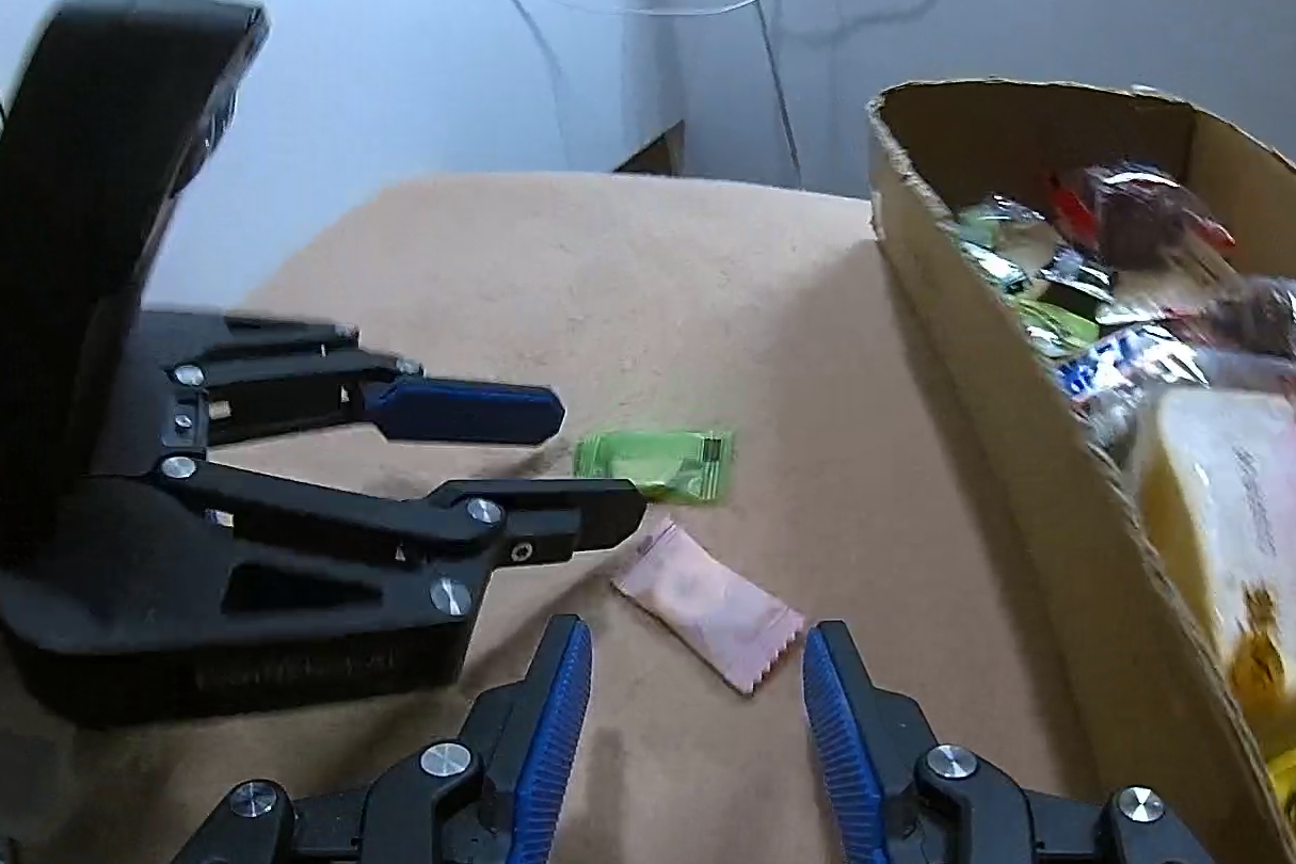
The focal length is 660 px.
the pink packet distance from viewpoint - 157 mm
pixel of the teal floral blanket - no teal floral blanket in view
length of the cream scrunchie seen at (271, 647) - not in this picture
